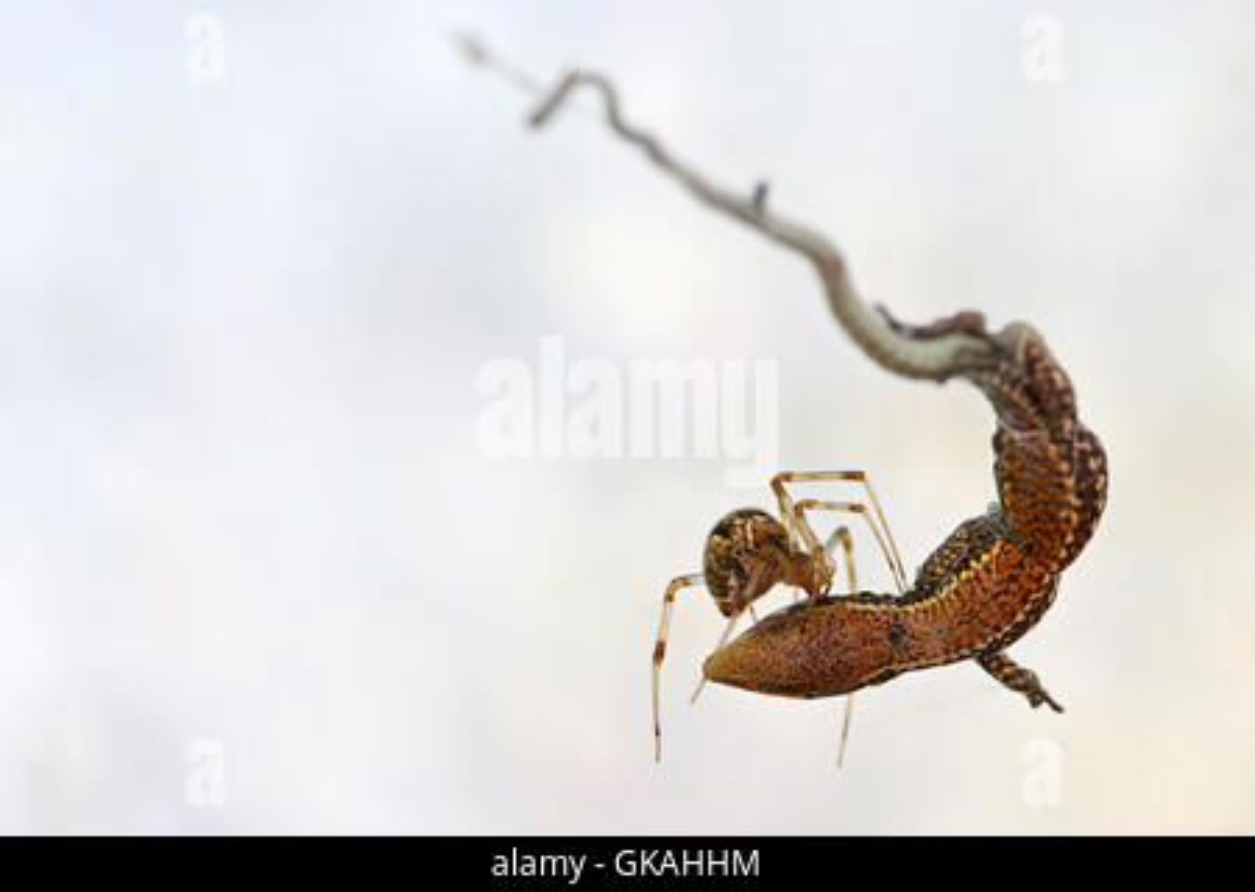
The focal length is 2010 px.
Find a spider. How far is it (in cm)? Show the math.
Pixel: (776, 561)
Edges: (653, 662), (871, 489)
Size in pixels = √((871 − 653)² + (662 − 489)²) = 278 px
Real size ≈ 1.2 cm
Distance = focal length × real size / size in pixels = 2010 × 1.2 / 278 = 8.7 cm
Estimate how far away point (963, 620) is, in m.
0.079
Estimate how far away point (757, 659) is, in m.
0.080
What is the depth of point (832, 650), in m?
0.079
